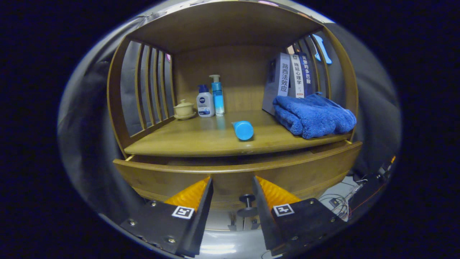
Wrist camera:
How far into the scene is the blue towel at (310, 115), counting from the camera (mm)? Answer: In camera coordinates, the blue towel at (310, 115) has a depth of 171 mm.
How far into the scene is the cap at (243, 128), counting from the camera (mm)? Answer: In camera coordinates, the cap at (243, 128) has a depth of 196 mm.
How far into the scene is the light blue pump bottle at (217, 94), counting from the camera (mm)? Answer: In camera coordinates, the light blue pump bottle at (217, 94) has a depth of 411 mm.
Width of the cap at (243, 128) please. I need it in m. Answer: Width-wise, the cap at (243, 128) comes in at 0.031 m.
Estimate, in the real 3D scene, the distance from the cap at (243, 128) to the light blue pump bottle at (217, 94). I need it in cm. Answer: A straight line from the cap at (243, 128) to the light blue pump bottle at (217, 94) would be 27.6 cm long.
